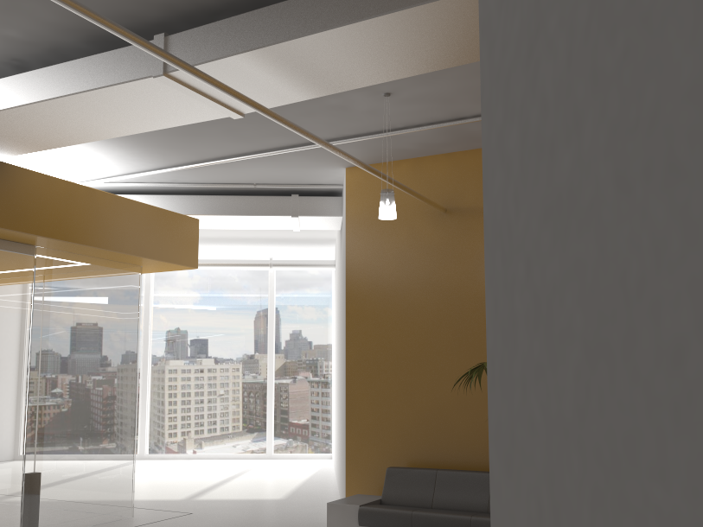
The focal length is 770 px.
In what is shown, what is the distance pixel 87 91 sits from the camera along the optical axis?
6.11 meters

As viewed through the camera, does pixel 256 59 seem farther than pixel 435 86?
No

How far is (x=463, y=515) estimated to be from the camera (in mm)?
7609

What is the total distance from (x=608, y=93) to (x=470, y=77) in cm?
634

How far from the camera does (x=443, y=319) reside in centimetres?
911

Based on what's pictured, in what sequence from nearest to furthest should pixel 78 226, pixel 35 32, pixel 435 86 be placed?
pixel 35 32 → pixel 435 86 → pixel 78 226

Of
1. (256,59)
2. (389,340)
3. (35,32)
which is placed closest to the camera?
(256,59)

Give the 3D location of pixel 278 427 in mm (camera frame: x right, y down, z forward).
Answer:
(-1673, 3730, 17353)

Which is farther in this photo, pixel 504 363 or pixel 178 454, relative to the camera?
pixel 178 454

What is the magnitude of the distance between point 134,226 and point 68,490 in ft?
10.6

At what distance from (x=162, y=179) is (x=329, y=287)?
25.7 feet

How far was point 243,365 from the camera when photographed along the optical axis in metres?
17.5

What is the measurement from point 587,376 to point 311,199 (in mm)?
10194

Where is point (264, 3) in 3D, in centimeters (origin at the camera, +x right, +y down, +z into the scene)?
(-64, -192, 569)

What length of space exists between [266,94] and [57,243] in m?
3.76

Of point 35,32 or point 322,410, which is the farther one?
point 322,410

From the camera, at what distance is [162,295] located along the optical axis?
1768cm

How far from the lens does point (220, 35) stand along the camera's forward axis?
5537mm

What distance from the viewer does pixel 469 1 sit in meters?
4.79

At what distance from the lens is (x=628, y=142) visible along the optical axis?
0.90 m

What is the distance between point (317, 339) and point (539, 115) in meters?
16.6

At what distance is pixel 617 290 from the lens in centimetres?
92

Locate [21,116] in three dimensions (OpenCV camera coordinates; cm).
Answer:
(-288, -128, 670)
